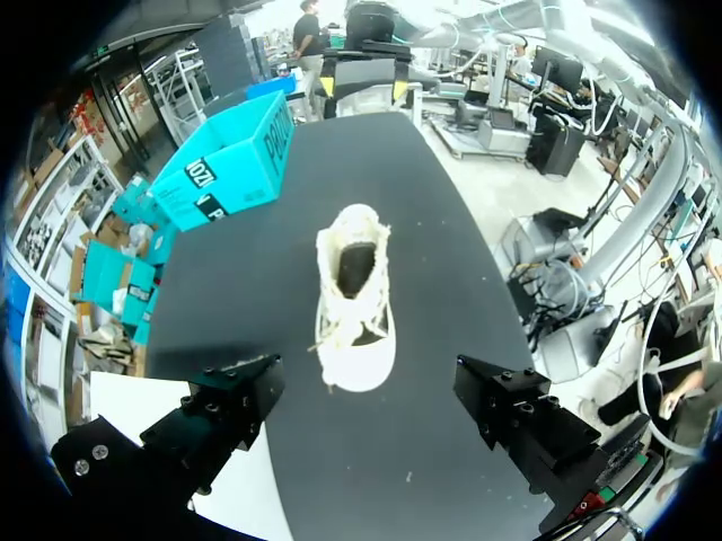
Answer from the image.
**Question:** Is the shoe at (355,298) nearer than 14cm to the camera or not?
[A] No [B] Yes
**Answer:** A

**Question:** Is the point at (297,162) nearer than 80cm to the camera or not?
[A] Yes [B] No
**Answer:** A

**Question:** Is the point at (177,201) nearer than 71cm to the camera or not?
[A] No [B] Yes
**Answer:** B

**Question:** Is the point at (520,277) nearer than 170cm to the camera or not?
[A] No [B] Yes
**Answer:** B

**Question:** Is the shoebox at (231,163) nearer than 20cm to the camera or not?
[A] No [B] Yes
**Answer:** A

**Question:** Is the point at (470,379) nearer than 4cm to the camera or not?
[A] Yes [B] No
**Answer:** B

